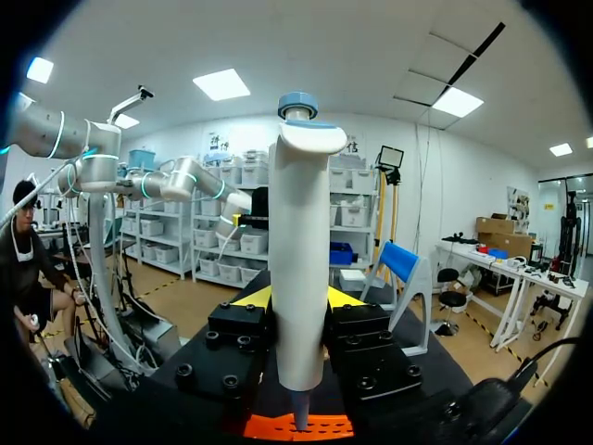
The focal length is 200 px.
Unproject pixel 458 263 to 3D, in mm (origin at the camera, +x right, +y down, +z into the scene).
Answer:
(2546, 766, 2328)

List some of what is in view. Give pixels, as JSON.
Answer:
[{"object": "tray", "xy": [321, 428]}, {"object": "pipette", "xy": [299, 250]}]

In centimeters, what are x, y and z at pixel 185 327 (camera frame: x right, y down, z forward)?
(-105.8, 102.7, 135.9)

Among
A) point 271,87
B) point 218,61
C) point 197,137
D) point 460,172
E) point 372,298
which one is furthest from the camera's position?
point 197,137

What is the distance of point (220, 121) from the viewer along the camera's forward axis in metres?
2.875

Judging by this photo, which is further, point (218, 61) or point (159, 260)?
point (159, 260)

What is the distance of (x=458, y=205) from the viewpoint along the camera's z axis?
2417 mm

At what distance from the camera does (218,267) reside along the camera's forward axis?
8.134 feet

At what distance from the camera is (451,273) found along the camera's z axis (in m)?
1.518

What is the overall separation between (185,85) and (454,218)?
437.2cm

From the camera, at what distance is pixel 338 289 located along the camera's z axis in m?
0.854

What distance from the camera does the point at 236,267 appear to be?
229.3cm

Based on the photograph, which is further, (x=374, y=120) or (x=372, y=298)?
(x=374, y=120)

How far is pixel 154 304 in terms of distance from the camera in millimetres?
1543

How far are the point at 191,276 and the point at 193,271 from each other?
249mm

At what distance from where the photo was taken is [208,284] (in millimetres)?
2425

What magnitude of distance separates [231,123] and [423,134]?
315.2 centimetres

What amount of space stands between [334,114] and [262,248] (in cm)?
219.3
